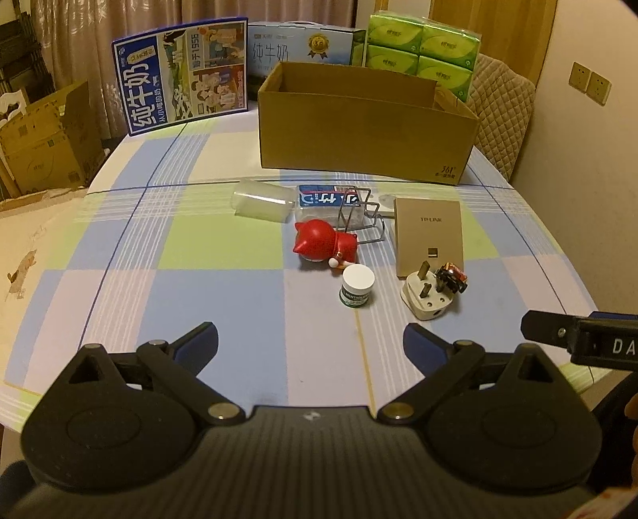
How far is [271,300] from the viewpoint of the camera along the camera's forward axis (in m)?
0.29

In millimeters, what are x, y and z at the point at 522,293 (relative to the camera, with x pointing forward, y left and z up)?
(307, -267, -51)

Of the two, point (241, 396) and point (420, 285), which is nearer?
point (241, 396)

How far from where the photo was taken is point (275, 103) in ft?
1.21

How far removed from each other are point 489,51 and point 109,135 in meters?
1.97

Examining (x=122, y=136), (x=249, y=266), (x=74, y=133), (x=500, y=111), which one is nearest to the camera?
(x=249, y=266)

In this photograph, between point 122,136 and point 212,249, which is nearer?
point 212,249

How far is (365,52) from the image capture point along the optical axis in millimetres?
592

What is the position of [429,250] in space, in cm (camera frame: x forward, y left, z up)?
(31.6, -13.2, 0.3)

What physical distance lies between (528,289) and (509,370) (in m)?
0.33

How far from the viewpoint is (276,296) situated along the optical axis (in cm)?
29.4

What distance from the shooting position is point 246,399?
0.725 feet

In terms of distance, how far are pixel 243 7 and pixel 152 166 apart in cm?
126.1

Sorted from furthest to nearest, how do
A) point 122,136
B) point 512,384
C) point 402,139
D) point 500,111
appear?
1. point 122,136
2. point 500,111
3. point 402,139
4. point 512,384

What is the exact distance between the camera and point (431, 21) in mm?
486

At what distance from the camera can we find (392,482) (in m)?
0.04

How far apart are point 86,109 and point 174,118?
77.4 cm

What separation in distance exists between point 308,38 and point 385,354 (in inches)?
23.48

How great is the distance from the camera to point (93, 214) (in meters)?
0.36

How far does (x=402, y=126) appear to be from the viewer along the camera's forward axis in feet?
1.26

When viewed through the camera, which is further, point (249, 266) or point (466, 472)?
point (249, 266)

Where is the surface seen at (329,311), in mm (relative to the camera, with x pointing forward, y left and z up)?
(285, -17, -57)

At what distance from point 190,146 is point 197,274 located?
0.31 meters
